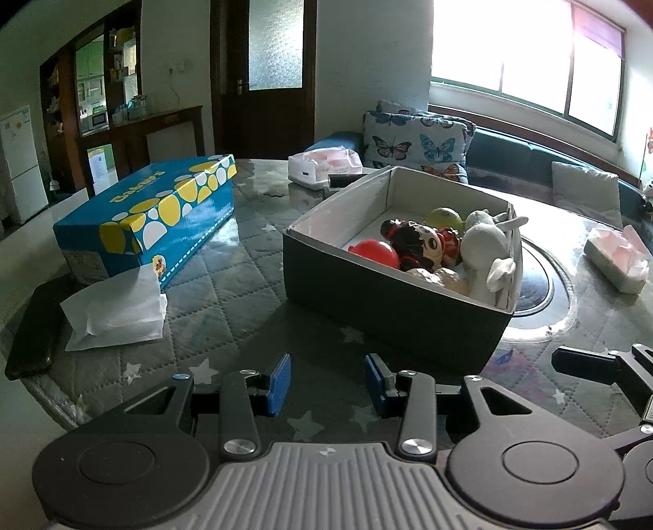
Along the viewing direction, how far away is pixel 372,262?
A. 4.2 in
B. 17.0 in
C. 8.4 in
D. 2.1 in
C.
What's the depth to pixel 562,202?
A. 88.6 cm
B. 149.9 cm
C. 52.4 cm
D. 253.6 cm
B.
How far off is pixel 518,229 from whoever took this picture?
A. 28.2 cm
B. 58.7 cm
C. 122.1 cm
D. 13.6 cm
A.
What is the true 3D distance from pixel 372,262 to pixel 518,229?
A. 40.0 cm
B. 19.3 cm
B.
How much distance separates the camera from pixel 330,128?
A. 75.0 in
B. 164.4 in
A.
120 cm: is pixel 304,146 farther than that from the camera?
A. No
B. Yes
B.
